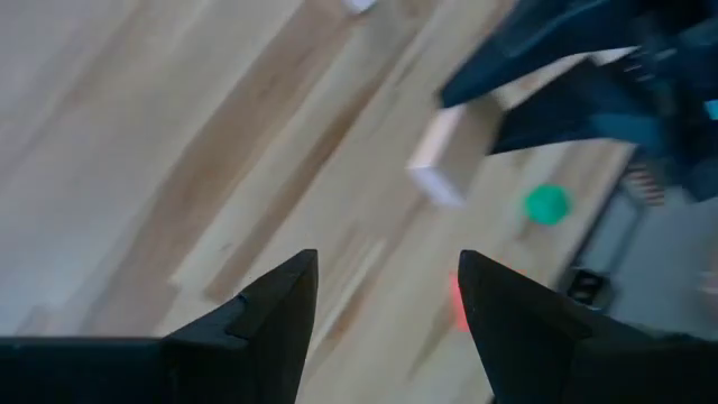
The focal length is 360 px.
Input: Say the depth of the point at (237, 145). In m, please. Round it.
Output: About 0.26 m.
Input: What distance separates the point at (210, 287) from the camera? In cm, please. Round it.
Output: About 27 cm.
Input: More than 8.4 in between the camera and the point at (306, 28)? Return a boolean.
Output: True
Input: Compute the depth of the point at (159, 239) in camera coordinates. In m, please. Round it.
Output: About 0.25 m.
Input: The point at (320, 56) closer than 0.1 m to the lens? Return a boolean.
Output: False
